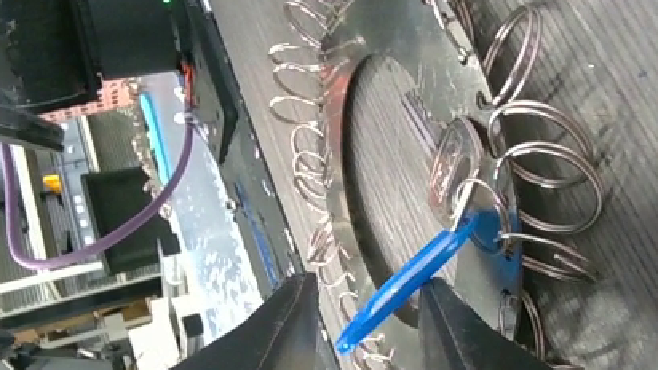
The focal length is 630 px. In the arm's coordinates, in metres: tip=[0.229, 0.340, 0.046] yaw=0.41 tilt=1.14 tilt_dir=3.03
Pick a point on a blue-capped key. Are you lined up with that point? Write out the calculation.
Blue-capped key: pixel (422, 268)
Where the gripper would land if lowered vertically: (391, 281)
Gap right in the image ≈ 0.005 m
Gap up in the image ≈ 0.003 m
Image right, in the arm's axes = (cos(yaw), sin(yaw)) = (cos(0.41), sin(0.41)) = (0.917, 0.399)
Image up, in the arm's axes = (-sin(yaw), cos(yaw)) = (-0.399, 0.917)
Move = gap right · image right + gap up · image up = 0.005 · (0.917, 0.399) + 0.003 · (-0.399, 0.917) = (0.003, 0.005) m
Target = tip + move = (0.229, 0.340) + (0.003, 0.005) = (0.232, 0.345) m
Distance to move = √(0.003² + 0.005²) = 0.006 m
Lined up (within 0.02 m)? 0.006 < 0.02, so yes
